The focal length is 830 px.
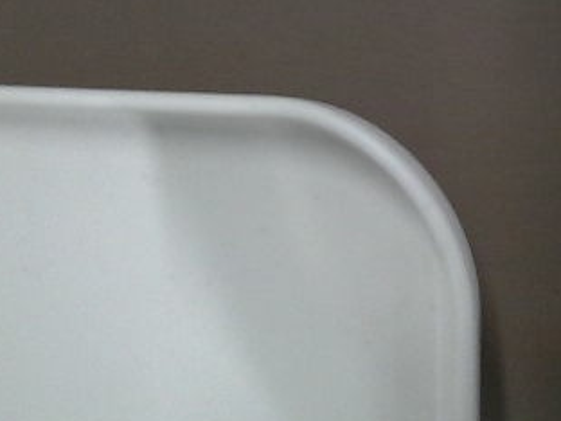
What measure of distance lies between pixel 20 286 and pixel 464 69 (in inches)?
4.26

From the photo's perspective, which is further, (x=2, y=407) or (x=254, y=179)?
(x=2, y=407)

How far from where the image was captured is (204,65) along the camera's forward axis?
0.201 metres

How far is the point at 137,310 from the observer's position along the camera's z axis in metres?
0.185

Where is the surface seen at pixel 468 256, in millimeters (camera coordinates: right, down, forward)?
(37, 9, 164)

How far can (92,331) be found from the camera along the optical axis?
0.188 meters

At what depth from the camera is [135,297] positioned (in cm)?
18.4

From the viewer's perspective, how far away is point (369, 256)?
0.165 m

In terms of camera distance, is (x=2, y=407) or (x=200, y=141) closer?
(x=200, y=141)

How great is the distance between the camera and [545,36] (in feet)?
0.564

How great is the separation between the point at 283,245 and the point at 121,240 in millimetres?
36

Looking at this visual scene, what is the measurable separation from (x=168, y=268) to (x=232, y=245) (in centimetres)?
1.6

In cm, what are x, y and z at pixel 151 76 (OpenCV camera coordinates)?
(-3.1, -3.3, 20.7)

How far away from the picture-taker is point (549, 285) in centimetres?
18.7

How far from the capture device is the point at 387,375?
0.168m

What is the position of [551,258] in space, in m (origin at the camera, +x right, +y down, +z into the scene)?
(0.062, 0.011, 0.185)

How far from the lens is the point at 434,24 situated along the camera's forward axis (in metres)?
0.179

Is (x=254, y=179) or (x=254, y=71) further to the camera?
(x=254, y=71)

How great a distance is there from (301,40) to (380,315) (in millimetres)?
67

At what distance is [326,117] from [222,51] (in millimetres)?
46

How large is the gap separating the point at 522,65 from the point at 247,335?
0.271 feet
